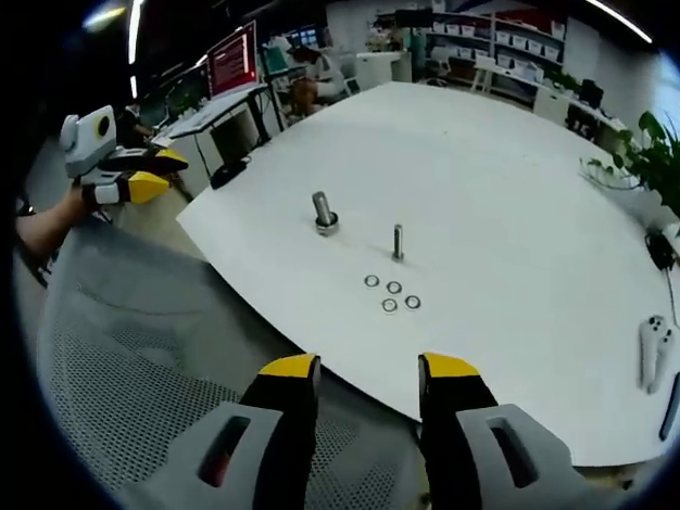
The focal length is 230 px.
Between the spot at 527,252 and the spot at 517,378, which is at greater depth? spot at 527,252
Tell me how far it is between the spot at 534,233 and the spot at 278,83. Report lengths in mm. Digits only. 2988
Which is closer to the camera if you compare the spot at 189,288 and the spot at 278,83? spot at 189,288
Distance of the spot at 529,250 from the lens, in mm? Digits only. 262
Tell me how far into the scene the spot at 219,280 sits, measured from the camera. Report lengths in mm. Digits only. 355
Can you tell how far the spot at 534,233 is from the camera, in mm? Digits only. 276
